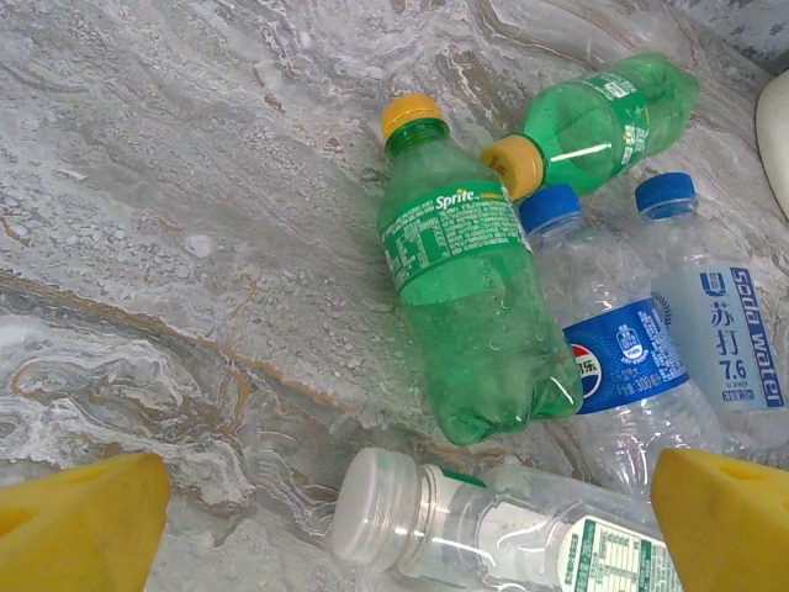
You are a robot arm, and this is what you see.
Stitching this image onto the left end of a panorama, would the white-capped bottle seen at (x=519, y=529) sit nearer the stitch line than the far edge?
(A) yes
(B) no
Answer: A
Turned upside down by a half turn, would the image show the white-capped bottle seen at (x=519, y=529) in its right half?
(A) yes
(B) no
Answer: B
